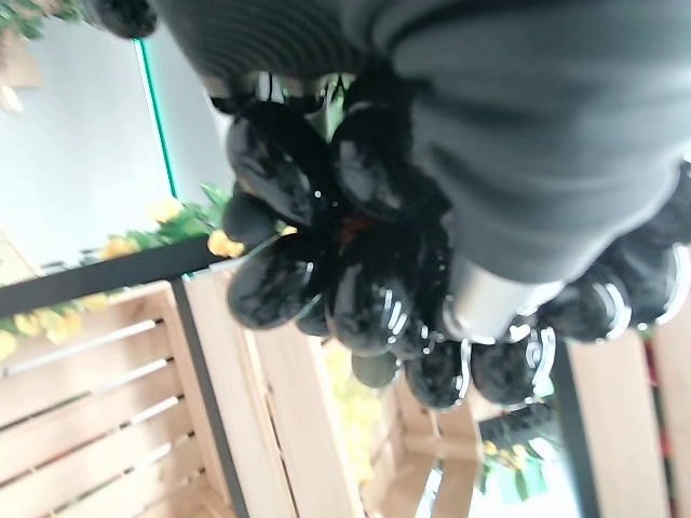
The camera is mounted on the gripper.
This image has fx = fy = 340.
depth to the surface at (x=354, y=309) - 8.0 cm
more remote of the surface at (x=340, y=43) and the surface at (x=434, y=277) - The surface at (x=434, y=277)
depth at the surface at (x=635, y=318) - 8.7 cm
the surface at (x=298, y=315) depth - 9.2 cm
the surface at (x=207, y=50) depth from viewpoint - 6.8 cm
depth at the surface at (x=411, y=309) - 8.2 cm
